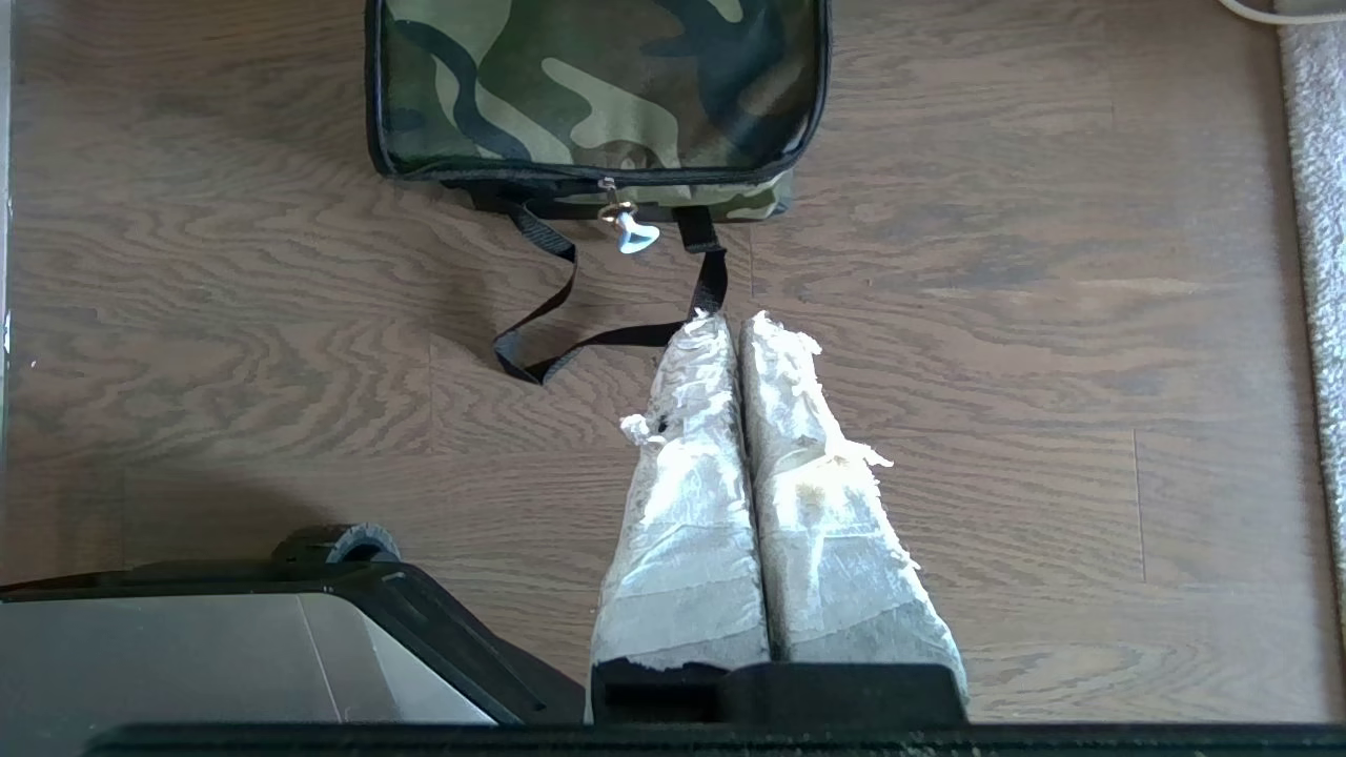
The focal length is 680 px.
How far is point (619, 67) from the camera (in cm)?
46.0
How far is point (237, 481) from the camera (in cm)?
64.2
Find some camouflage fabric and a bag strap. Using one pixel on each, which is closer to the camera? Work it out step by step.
Camouflage fabric: pixel (624, 85), depth: about 46.0 cm
Bag strap: pixel (534, 371), depth: about 61.7 cm
Depths: 46.0 < 61.7
Closer: camouflage fabric
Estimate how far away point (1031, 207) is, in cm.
58.7
